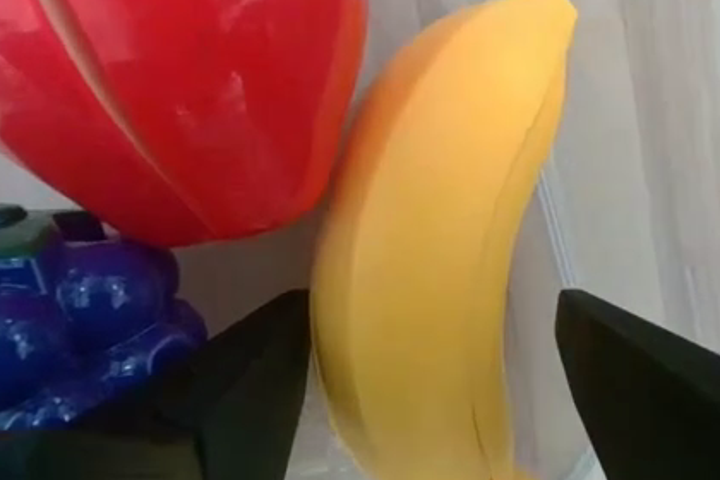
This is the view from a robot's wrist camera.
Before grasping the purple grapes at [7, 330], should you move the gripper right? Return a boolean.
False
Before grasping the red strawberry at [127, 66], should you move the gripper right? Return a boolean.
False
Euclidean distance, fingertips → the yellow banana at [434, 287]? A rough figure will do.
My estimate: 2 cm.
